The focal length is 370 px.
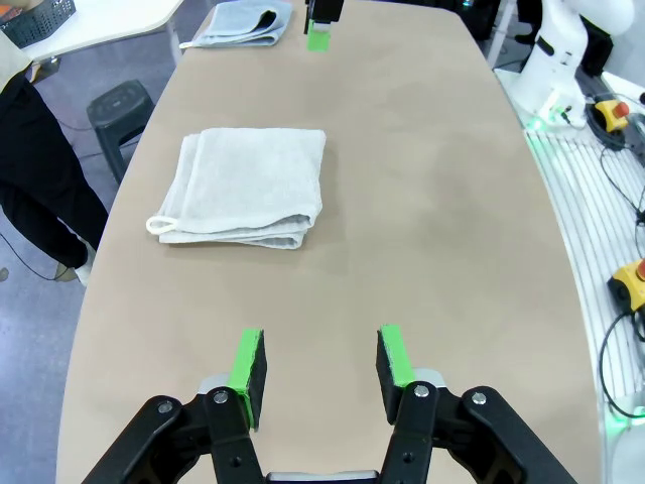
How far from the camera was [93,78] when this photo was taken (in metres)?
2.127

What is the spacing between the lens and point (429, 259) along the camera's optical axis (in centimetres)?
39.6

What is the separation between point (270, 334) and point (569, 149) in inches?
30.81

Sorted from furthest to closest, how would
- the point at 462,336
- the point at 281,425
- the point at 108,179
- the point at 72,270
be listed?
the point at 108,179
the point at 72,270
the point at 462,336
the point at 281,425

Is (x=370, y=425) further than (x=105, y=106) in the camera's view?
No

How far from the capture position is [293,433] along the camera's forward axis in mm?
307

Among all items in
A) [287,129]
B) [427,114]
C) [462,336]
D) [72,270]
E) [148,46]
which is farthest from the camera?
[148,46]

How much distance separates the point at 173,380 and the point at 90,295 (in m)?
0.152

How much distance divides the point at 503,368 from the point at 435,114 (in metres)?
0.379

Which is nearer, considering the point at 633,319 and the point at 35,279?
the point at 633,319

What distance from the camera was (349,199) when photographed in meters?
0.436

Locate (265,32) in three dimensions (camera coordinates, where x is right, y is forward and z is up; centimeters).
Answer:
(-10.6, 60.4, 40.9)

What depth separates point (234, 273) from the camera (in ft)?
1.266

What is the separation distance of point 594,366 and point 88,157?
7.503ft

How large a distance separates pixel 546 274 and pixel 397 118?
30.2 cm

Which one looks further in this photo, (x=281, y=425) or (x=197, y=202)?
(x=197, y=202)

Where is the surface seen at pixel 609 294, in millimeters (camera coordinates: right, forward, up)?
(530, 521, -84)

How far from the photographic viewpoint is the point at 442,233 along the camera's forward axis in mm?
413

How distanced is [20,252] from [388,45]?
6.116 feet

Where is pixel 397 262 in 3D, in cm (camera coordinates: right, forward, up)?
(8.3, 39.5, -1.5)

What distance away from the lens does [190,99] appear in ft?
1.759

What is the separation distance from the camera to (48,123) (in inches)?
28.50

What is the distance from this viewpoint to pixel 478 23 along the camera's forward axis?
2029 mm
